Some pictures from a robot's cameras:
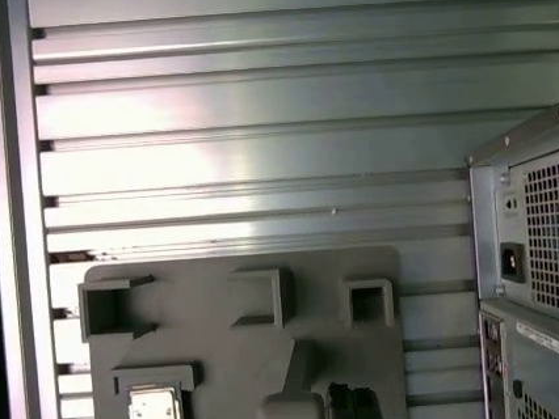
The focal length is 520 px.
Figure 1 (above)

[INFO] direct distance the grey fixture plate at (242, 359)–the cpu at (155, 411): 0.07 meters
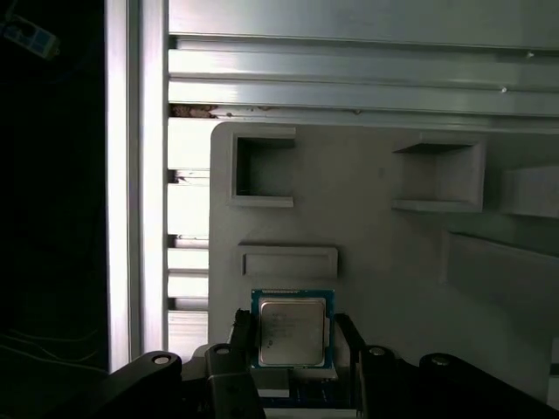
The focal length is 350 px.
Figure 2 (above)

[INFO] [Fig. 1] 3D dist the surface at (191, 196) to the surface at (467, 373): 0.23 meters
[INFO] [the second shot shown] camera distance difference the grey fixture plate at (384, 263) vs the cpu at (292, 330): 0.06 meters
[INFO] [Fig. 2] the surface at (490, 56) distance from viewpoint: 0.21 meters
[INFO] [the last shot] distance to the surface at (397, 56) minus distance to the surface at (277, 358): 0.05 meters
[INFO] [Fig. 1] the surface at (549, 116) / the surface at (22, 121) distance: 0.34 meters
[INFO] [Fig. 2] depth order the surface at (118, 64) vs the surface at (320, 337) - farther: the surface at (118, 64)
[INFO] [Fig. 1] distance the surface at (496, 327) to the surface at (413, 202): 0.10 meters
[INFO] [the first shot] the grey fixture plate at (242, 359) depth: 0.36 meters
